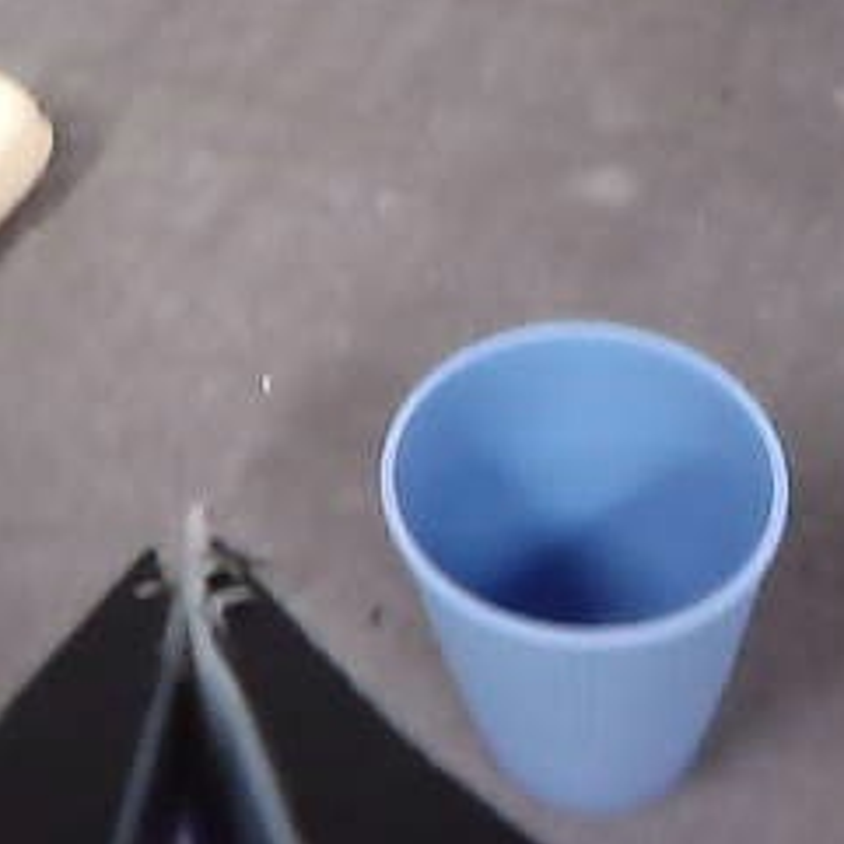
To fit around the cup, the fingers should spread 0.077m.
